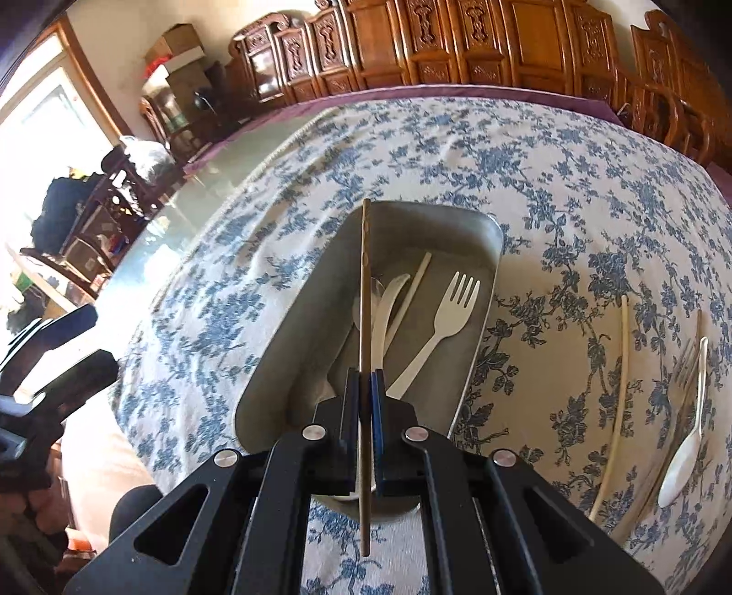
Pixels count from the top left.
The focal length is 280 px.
- Can you tell how far the metal tray @ (x=497, y=238) is from the camera (inches)?
- 7.0 in.
- Checking: how far is the metal tray @ (x=497, y=238) from the point at (x=453, y=404) (inches)?
- 4.6 in.
- Camera-to-point at (x=583, y=282) range (inches)?
- 7.3 in.
- Has the point at (x=282, y=239) got more than 7 in of space between it and the camera? Reply YES or NO.
- YES.
- Which is the more faraway one, the point at (x=453, y=404) or the point at (x=164, y=129)?
- The point at (x=164, y=129).
- Estimate how far from the lens the point at (x=496, y=127) is. I need it in inches.
- 13.8 in.
